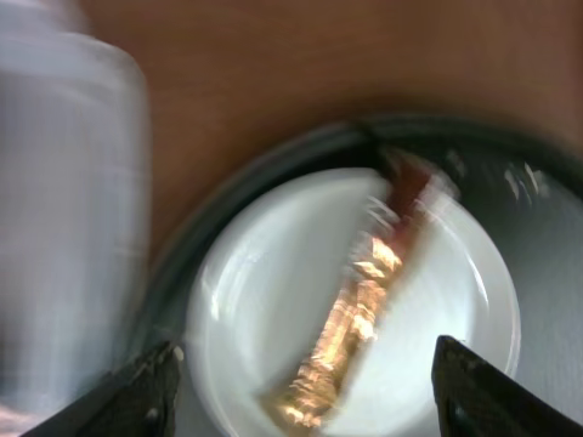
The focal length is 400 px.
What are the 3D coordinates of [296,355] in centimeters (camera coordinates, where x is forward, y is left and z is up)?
(24.4, -0.4, -8.5)

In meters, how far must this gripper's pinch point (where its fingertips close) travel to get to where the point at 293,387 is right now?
0.163

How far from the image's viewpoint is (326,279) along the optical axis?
24.1cm

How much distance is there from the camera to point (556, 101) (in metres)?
0.244

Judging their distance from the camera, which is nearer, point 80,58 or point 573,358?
point 80,58

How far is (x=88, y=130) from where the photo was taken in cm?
23.2

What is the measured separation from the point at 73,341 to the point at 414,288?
0.683 ft

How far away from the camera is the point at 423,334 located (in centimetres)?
24.5

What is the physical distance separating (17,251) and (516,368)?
31.7 centimetres

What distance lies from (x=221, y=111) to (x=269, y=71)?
0.037 m

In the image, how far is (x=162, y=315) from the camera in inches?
9.22

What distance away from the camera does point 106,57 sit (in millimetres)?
231

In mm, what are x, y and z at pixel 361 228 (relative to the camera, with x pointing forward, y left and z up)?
(238, -43, -6)

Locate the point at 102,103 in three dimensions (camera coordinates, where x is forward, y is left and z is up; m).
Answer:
(0.231, 0.108, 0.066)

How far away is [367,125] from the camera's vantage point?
0.222 m

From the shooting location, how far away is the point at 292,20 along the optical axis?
237 mm

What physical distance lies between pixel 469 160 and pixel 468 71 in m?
0.057

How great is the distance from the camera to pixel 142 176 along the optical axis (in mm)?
239

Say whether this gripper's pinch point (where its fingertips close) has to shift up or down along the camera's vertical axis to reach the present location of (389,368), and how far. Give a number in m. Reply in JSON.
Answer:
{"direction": "down", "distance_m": 0.061}

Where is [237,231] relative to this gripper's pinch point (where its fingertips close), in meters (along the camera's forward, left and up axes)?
(0.130, 0.034, 0.027)

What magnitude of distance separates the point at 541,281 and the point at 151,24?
0.950ft

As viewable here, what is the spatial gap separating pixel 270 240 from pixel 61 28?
0.172 m

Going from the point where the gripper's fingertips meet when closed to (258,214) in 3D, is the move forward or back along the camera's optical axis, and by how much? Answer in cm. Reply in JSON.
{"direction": "forward", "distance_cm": 12.7}
